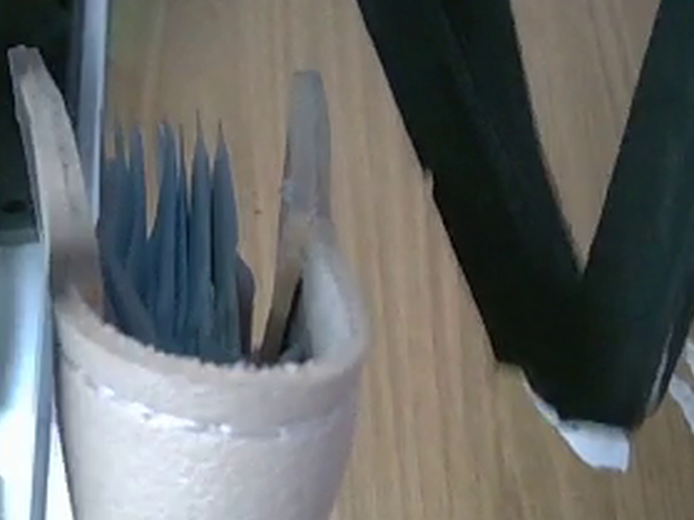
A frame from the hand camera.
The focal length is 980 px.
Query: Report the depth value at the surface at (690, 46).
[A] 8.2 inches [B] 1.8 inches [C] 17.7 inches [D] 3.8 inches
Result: [D] 3.8 inches
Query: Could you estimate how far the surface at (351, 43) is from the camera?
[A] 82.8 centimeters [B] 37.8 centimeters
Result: [B] 37.8 centimeters
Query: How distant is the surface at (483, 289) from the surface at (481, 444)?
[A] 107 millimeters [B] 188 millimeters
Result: [B] 188 millimeters
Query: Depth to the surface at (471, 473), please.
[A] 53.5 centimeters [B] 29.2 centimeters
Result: [B] 29.2 centimeters
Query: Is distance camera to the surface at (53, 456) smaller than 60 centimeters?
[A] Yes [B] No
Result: [A] Yes
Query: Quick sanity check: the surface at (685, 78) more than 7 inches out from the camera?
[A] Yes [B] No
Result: [B] No
